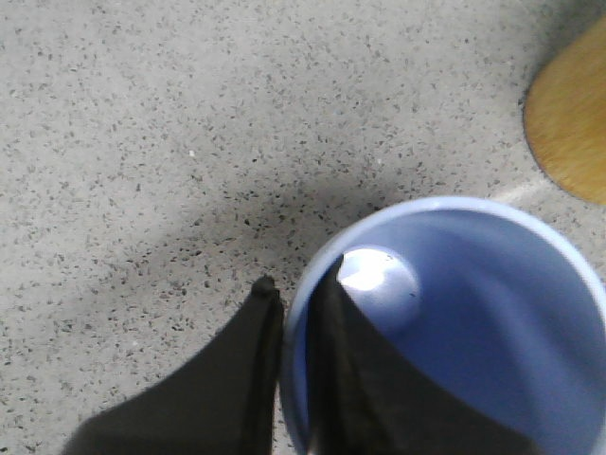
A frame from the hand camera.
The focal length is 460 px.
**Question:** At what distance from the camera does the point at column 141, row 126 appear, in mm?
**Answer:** roughly 224 mm

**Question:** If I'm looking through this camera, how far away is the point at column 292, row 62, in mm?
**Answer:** roughly 230 mm

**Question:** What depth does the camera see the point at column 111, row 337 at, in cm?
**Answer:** roughly 20.7 cm

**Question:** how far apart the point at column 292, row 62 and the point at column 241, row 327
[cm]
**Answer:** roughly 16.7 cm

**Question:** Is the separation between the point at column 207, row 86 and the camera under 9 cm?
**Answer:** no

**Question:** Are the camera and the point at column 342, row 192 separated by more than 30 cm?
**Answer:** no

